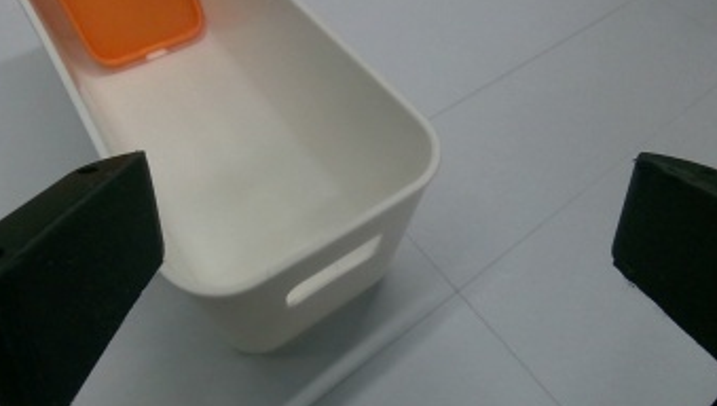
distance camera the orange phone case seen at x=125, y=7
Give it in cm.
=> Approximately 28.0 centimeters.
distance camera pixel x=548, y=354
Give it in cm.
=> Approximately 21.3 centimeters.
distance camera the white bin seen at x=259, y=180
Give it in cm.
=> Approximately 25.2 centimeters.
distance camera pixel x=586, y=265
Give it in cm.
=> Approximately 23.9 centimeters.
